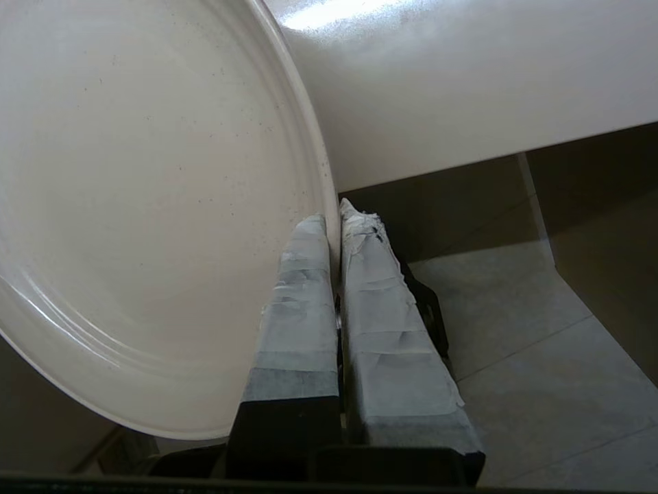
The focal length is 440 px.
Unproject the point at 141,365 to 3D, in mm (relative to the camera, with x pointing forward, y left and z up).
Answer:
(183, 81, -51)

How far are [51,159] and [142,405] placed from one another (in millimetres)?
106

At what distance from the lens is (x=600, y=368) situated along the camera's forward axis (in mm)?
1077

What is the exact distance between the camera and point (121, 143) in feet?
0.519

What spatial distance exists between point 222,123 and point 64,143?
0.236 feet

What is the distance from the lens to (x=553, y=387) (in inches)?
44.25

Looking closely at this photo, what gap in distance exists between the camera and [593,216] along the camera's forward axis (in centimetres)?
63.2

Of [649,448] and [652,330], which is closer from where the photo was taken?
[652,330]

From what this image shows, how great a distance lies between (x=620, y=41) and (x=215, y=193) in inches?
7.12

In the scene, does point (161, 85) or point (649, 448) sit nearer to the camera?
point (161, 85)

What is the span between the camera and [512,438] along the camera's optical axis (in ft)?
3.952

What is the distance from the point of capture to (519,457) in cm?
122.0

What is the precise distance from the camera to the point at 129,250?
0.577 ft

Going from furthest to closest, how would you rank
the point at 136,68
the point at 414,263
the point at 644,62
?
the point at 414,263 > the point at 644,62 > the point at 136,68

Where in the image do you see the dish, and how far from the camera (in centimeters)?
[118, 206], 17.0 centimeters

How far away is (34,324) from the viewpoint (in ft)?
0.609

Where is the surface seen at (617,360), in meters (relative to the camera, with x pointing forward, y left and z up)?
(1.061, -0.666, -0.263)

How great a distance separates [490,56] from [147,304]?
187 millimetres
